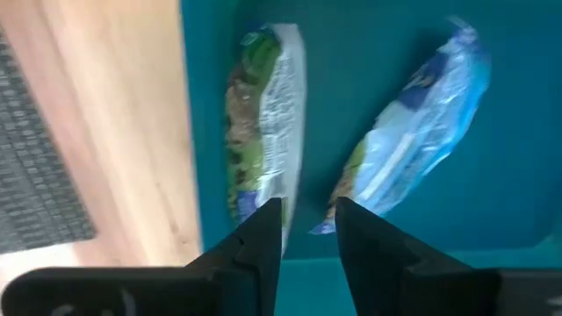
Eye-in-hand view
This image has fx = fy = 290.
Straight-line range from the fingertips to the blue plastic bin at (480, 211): 16.2 centimeters.
